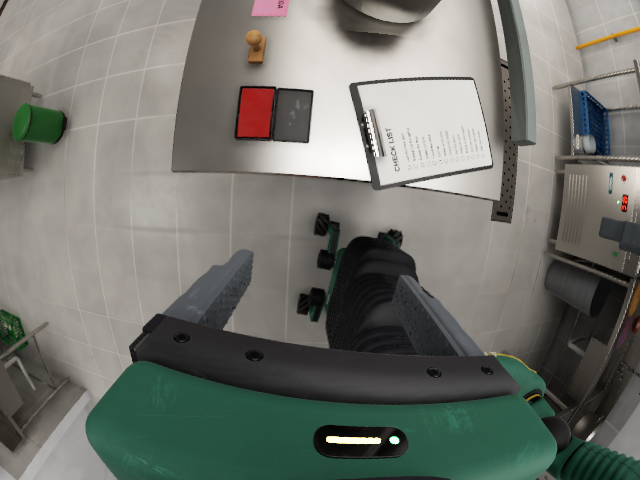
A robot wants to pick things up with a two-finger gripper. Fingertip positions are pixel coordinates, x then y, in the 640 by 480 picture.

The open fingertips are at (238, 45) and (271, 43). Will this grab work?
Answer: Yes

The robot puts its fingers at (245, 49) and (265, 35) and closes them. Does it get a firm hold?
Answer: Yes

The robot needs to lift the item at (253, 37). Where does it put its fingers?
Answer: [[242, 47], [268, 39]]

